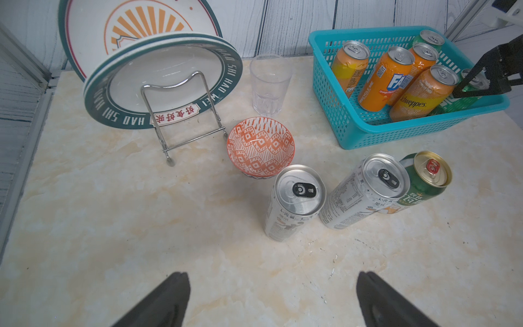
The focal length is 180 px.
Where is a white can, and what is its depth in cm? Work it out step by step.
Pixel: (298, 194)
Edge pixels: (270, 199), (319, 209)
Apparent span = √((319 − 270)² + (209 − 199)²) = 50 px
Real span ≈ 4.9 cm
Distance from the camera = focal length × real span / apparent span = 180 × 4.9 / 50 = 17.6 cm
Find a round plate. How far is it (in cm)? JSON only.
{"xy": [100, 25], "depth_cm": 21.9}
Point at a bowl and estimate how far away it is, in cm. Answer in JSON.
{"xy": [260, 141], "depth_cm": 35.5}
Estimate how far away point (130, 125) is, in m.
0.277
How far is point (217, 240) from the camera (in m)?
0.287
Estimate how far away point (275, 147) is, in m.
0.354
